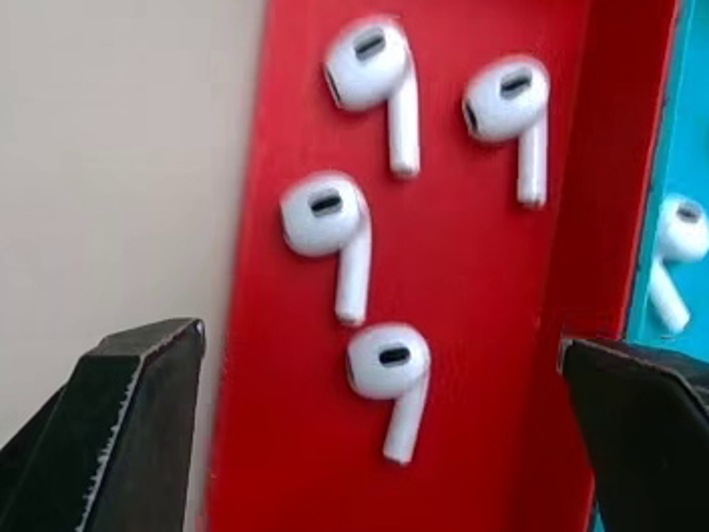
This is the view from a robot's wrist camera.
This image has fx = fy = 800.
1. Give the depth of the spot at [167, 404] relative to the camera. In metres, please.
Approximately 0.085 meters.
2. Which is closer: the spot at [597, 442], the spot at [65, 217]?
Closer: the spot at [597, 442]
3. the depth at the spot at [43, 133]? In metres, please.
0.158 meters or so.
4. Compute the norm of the vector from the spot at [167, 404] to the spot at [43, 133]. In metres, please.
Around 0.094 meters, point to point.
